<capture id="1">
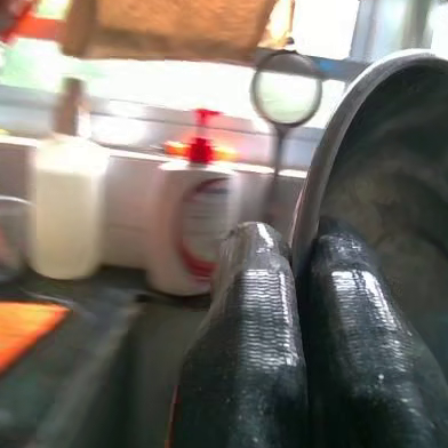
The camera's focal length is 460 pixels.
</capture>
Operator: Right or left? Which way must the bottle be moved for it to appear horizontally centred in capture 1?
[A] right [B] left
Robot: [A] right
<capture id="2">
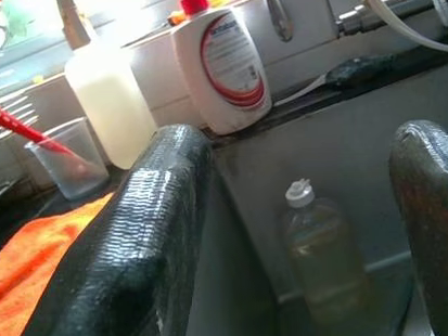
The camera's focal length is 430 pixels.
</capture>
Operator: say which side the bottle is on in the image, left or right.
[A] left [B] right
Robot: [B] right
